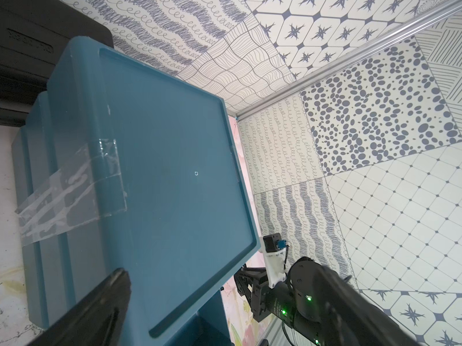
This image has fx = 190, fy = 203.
Q1. Is the black case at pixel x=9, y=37 positioned to the left or right of the gripper in this frame?
A1. left

Q2. How far forward is the black case, measured from the fingertips along where the gripper points?
A2. 8.3 inches

